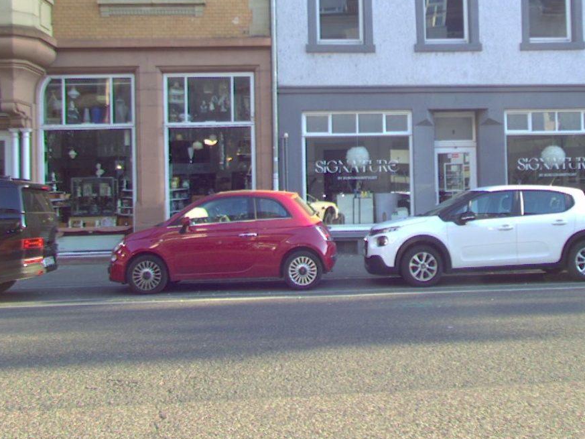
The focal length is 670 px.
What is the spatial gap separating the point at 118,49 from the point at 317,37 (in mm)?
4167

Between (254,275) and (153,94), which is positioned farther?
(153,94)

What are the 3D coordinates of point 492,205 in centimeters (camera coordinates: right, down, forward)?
(343, -23, 1120)

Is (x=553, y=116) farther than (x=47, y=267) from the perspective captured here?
Yes

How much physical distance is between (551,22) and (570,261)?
8.36m

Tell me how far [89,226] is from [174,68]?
3700mm

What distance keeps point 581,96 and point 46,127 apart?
11390mm

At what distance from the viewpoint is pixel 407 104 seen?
1403cm

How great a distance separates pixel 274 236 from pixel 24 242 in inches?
134

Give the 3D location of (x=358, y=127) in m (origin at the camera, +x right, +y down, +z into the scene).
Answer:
(1.43, -1.92, 14.14)

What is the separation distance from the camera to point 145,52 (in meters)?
14.0

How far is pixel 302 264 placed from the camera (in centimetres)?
996

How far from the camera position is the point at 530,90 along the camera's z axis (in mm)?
13956

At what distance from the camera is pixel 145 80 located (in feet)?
46.0

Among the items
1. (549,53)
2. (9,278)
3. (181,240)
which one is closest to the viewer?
(9,278)

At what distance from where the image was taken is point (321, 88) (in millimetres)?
13960

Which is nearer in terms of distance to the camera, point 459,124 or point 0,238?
point 0,238

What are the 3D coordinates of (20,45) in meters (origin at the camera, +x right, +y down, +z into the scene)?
(-5.09, -3.20, 12.87)

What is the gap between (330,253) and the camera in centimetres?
1015

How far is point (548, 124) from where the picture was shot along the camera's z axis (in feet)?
46.2

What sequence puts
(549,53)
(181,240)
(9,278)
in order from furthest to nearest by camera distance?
(549,53)
(181,240)
(9,278)

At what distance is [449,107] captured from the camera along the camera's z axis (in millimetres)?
13995

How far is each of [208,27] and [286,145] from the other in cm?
292
